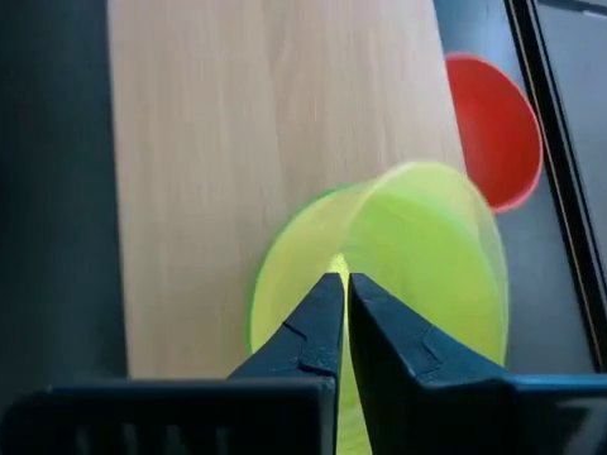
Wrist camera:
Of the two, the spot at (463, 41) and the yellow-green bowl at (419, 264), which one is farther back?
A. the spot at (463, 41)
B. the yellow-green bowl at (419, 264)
A

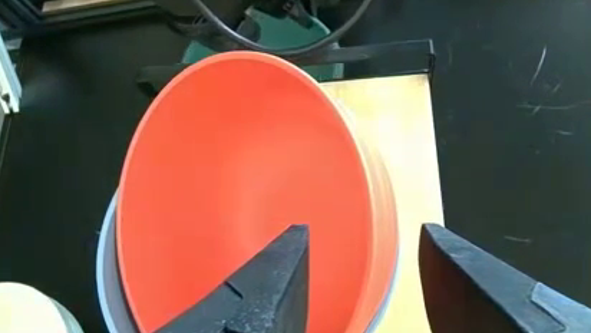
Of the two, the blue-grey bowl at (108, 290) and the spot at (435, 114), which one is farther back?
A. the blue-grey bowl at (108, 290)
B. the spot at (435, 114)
B

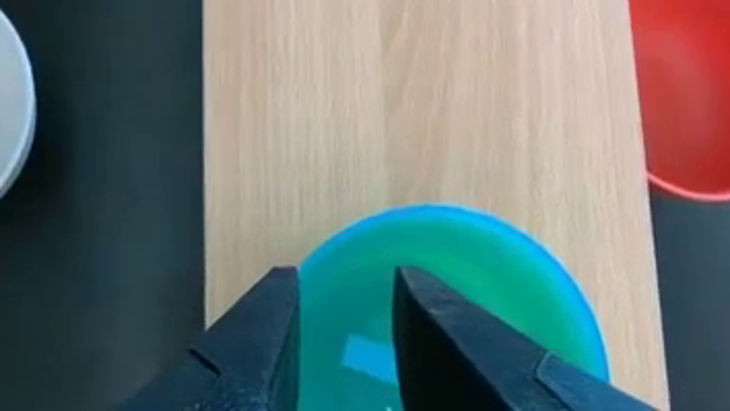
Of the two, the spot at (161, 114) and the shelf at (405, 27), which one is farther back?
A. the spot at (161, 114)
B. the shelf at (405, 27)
A

